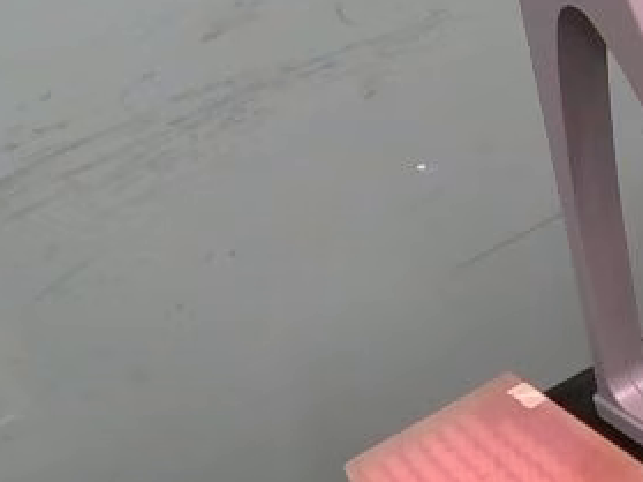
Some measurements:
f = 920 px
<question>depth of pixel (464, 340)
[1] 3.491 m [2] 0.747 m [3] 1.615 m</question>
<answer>2</answer>
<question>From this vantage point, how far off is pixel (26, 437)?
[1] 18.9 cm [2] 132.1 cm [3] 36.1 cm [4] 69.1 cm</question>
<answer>4</answer>
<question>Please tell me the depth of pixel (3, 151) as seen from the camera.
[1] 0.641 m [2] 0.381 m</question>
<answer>1</answer>
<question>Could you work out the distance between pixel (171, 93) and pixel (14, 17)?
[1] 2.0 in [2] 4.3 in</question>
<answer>2</answer>
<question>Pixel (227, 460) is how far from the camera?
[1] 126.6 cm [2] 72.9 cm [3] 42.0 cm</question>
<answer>2</answer>
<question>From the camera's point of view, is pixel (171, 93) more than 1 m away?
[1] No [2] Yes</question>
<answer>1</answer>
